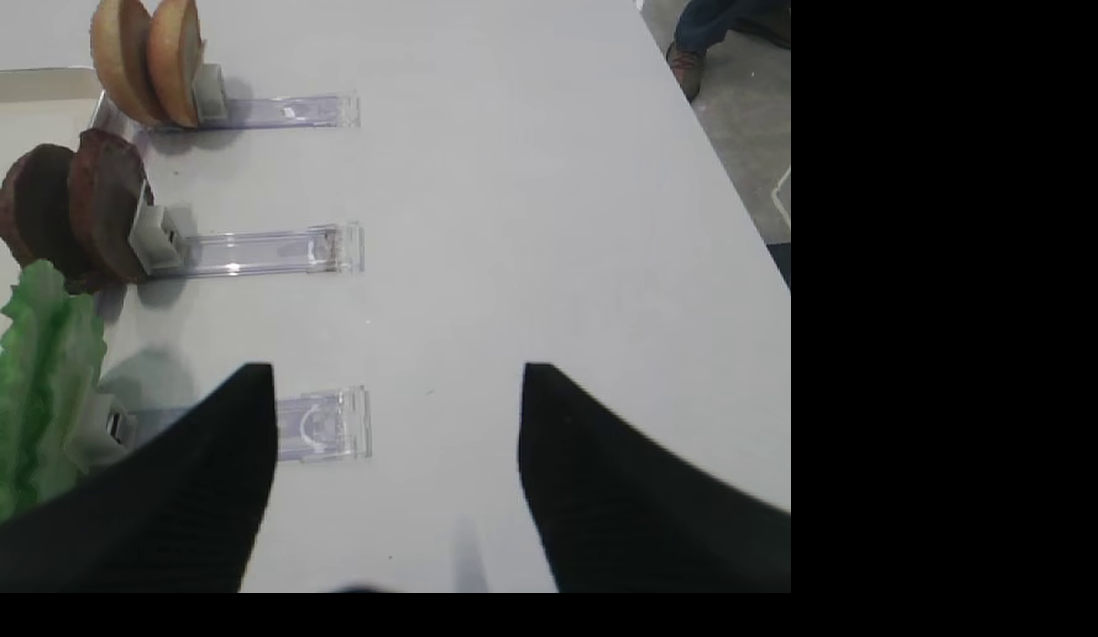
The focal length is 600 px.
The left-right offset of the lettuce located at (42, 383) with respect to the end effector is 0.14 meters to the left.
